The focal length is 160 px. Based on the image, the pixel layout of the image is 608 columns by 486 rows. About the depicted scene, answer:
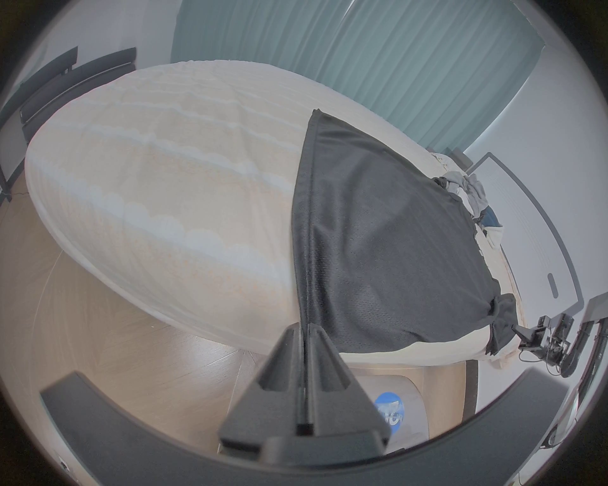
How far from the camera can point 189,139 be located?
0.418 feet

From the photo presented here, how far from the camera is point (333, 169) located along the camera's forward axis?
0.179m

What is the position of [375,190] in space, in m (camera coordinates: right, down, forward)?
(0.092, -0.067, 0.194)

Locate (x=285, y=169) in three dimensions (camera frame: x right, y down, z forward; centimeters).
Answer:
(-1.7, -7.4, 15.5)

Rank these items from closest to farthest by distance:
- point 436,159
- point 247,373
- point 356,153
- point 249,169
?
point 249,169 < point 356,153 < point 247,373 < point 436,159

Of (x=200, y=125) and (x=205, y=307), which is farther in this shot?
(x=200, y=125)

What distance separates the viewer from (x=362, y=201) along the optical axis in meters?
0.173

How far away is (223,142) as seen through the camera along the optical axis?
14.2cm

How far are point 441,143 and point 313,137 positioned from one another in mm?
1975

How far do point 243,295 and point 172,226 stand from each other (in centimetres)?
6.5

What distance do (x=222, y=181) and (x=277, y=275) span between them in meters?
0.085

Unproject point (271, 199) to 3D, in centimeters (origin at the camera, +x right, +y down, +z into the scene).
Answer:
(-2.5, -3.5, 12.7)

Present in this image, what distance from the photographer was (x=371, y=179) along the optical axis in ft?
0.659

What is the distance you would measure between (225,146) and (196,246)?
4.32 inches

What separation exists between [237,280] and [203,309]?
38 mm

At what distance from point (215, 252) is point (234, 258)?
1.3 centimetres

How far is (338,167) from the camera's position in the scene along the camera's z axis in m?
0.183

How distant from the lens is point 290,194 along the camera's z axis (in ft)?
0.450

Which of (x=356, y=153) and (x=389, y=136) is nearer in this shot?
(x=356, y=153)

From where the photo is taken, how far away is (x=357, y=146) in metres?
0.234

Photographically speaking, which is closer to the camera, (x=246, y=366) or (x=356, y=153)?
(x=356, y=153)

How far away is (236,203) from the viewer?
11.3 centimetres

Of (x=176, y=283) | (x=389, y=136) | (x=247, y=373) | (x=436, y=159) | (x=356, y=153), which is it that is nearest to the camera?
(x=176, y=283)
